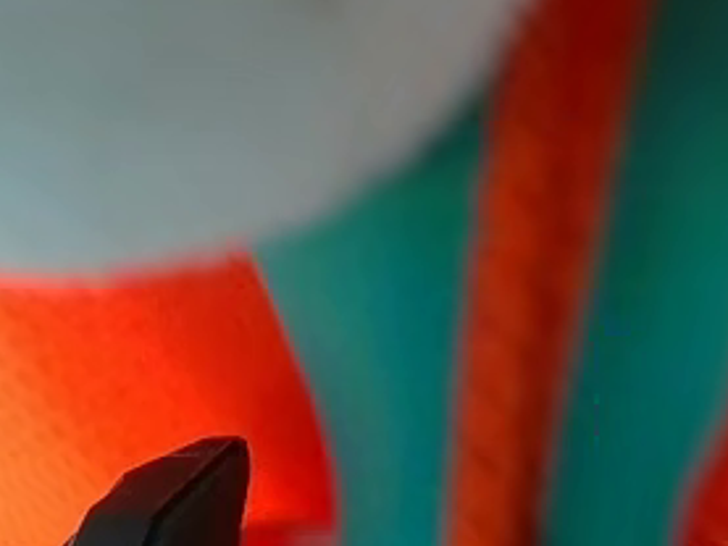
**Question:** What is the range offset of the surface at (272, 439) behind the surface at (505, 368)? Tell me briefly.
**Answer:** Around 2.1 centimetres, I think.

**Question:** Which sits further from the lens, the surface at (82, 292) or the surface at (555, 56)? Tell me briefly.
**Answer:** The surface at (82, 292) is the farther one.

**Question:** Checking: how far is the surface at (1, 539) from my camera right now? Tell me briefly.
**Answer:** It's 16.2 centimetres away.

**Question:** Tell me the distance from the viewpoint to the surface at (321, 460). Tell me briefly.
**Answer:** 13.9 centimetres or so.

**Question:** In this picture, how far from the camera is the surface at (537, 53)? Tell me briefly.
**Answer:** Approximately 11.6 centimetres.

